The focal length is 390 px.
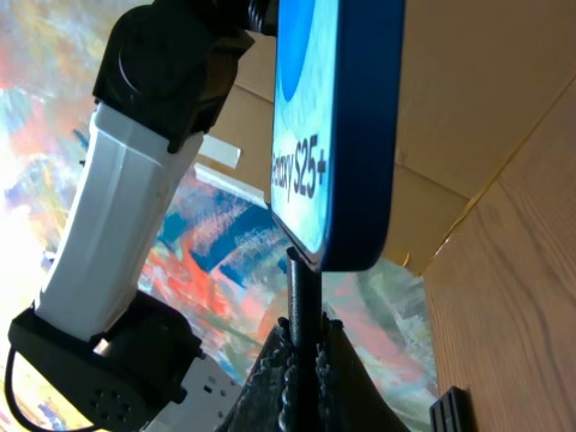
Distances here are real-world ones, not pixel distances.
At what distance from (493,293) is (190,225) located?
71.0 cm

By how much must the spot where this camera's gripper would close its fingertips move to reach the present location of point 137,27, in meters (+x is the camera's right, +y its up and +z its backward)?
(-0.082, 0.135, -0.112)

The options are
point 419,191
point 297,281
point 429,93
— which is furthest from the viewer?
point 419,191

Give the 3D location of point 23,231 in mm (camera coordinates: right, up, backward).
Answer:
(-772, -44, -1144)

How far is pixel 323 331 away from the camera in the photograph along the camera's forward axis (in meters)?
0.09

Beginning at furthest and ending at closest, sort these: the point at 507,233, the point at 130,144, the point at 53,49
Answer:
the point at 53,49
the point at 507,233
the point at 130,144

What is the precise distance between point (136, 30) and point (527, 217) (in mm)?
591

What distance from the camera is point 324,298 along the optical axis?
3.272 feet

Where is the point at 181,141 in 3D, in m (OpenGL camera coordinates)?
(-0.063, 0.045, -0.232)

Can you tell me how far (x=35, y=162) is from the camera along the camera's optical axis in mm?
1028

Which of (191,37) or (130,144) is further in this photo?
(130,144)

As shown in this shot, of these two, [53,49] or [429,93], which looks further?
[53,49]

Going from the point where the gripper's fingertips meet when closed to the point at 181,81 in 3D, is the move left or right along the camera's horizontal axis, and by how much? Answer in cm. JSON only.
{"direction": "left", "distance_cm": 5.9}

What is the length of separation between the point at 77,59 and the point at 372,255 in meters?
1.01

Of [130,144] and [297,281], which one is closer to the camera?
[297,281]

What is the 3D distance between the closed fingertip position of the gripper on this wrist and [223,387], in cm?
28.3

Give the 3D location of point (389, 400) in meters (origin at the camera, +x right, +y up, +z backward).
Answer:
(0.284, -0.515, -1.081)

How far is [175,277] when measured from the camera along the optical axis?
1.09 m

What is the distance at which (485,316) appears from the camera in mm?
571

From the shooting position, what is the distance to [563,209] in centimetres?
51.1

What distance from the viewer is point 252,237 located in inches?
38.26

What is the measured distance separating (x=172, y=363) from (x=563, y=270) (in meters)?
0.46

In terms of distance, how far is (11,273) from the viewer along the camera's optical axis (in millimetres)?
1236

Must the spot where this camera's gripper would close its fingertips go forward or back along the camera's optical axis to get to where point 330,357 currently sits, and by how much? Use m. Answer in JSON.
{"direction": "back", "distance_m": 0.019}

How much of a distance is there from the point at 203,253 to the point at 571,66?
0.87m

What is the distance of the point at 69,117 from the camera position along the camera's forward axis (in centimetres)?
93.8

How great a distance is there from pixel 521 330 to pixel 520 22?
479mm
